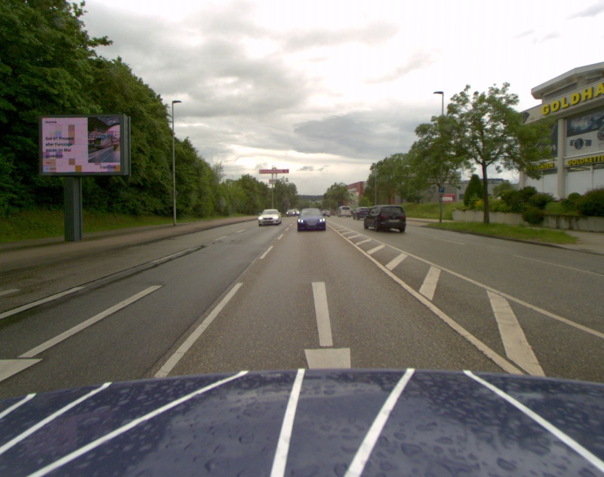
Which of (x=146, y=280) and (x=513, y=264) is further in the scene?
(x=513, y=264)

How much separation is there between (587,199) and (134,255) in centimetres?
2452

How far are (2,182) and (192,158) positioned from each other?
80.7 feet

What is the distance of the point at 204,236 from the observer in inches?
749

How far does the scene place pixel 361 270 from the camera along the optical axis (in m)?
8.42

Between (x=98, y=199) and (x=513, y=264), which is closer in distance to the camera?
(x=513, y=264)

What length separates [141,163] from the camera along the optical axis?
23705mm

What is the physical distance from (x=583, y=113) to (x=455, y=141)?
1366 cm

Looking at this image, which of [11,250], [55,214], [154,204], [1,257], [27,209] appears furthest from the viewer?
[154,204]

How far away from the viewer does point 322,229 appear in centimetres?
2159

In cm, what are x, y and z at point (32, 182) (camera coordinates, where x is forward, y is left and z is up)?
(1820, 1537, 325)

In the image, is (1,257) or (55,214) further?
(55,214)

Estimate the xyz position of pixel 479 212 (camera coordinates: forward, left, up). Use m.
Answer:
(31.29, -17.23, 2.62)

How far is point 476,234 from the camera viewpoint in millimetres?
18180

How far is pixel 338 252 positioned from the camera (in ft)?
38.1

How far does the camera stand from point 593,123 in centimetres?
2450

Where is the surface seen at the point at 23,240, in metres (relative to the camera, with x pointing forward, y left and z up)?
(15.28, 13.09, -0.04)

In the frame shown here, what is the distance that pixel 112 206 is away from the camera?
26322mm

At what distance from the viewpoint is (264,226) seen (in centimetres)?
2796

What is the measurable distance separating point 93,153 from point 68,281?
8.59 meters

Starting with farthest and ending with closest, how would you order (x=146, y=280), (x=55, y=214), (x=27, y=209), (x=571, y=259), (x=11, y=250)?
(x=55, y=214), (x=27, y=209), (x=11, y=250), (x=571, y=259), (x=146, y=280)

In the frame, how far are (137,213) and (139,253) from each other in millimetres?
20259

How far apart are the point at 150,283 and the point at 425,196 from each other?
185 ft
